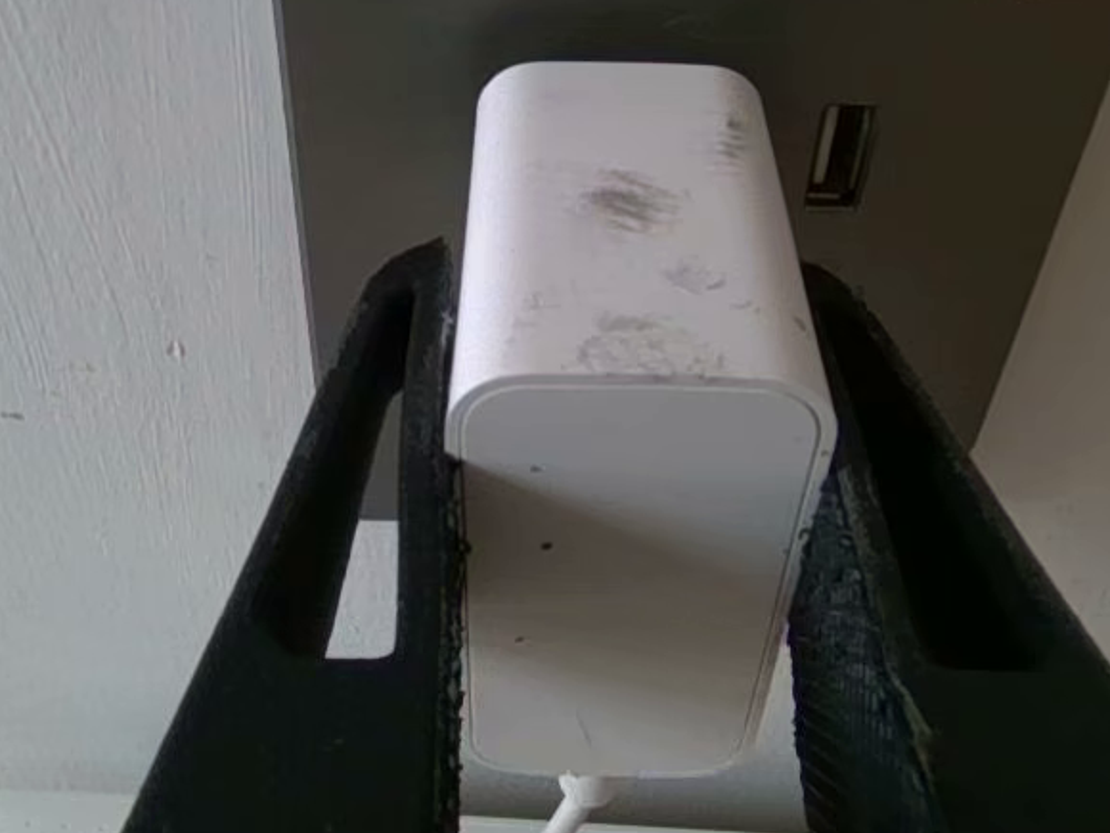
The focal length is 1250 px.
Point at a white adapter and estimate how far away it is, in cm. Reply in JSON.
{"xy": [640, 441], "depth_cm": 9.8}
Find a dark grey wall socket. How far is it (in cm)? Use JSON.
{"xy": [998, 135], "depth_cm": 13.1}
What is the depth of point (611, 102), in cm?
11.7
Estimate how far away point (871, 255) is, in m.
0.141
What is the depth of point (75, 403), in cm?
17.1
